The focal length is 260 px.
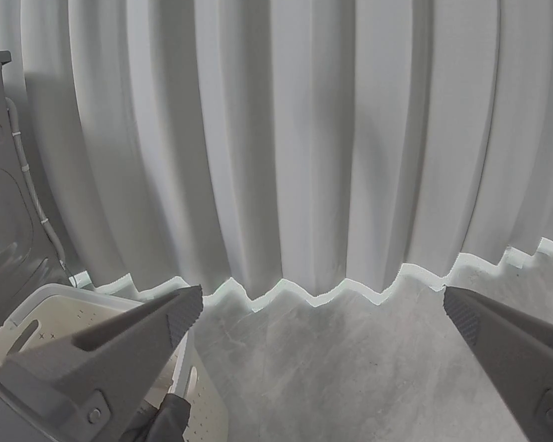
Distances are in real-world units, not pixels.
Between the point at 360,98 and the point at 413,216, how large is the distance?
0.41 meters

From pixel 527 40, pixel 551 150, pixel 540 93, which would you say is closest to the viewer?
pixel 527 40

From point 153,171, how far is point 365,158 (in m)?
0.59

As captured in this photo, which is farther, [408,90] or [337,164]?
[337,164]

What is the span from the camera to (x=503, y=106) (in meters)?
0.51

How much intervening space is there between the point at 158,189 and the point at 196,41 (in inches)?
16.53

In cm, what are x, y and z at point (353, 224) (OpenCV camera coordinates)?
(22.3, 1.5, 74.4)

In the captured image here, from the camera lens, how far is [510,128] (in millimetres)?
534

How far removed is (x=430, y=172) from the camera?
65.3 centimetres

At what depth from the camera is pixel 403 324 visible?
0.70 metres

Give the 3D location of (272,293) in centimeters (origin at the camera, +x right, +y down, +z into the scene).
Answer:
(-1.8, 24.1, 88.0)

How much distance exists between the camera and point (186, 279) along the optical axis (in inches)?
35.11

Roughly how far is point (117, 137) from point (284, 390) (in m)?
0.78

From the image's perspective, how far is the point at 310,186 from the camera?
2.086 feet

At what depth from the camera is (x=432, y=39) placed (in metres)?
0.47

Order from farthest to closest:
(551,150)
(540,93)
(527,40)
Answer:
(551,150)
(540,93)
(527,40)

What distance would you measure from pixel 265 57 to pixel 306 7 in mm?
153

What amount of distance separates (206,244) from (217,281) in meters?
0.15

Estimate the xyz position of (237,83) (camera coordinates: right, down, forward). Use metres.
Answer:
(-0.094, -0.297, 0.520)

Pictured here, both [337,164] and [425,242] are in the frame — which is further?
[425,242]

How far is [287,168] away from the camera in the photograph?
0.66m

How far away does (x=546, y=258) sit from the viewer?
2.402 ft

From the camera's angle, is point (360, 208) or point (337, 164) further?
point (360, 208)
